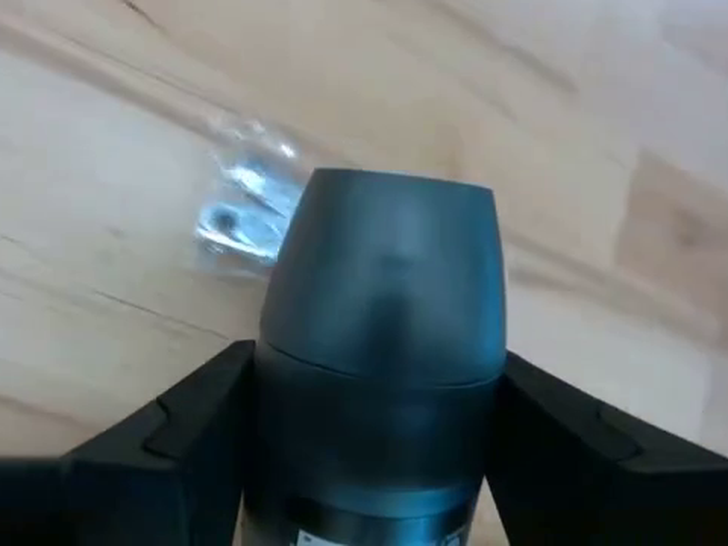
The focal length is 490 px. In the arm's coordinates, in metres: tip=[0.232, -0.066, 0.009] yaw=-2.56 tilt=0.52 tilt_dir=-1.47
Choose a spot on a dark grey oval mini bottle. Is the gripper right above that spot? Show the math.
Dark grey oval mini bottle: pixel (382, 304)
Where the gripper would land: (363, 359)
Error right in the image ~ -0.010 m, after correcting for the viewing angle (in raw pixels, the point is right of the landing spot)
Error up in the image ~ 0.011 m
Image right, in the arm's axes = (cos(yaw), sin(yaw)) = (cos(-2.56), sin(-2.56)) = (-0.836, -0.549)
Image up, in the arm's axes = (-sin(yaw), cos(yaw)) = (0.549, -0.836)
Move = error right * image right + error up * image up = -0.010 * (-0.836, -0.549) + 0.011 * (0.549, -0.836) = (0.014, -0.004) m
Goal = tip + move = (0.232, -0.066) + (0.014, -0.004) = (0.246, -0.070) m
Length of the move = sqrt(0.014**2 + (-0.004)**2) = 0.015 m
Lined up (within 0.02 m)? 0.015 < 0.02, so yes
